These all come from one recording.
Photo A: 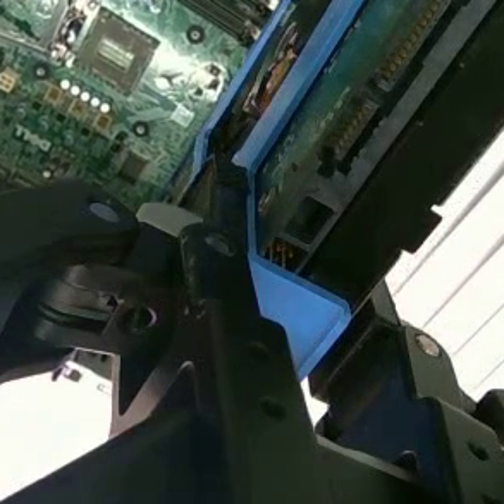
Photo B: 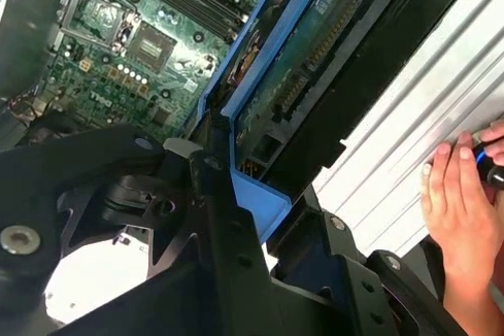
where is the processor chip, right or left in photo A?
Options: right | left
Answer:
left
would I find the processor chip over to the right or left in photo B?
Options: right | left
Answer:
left
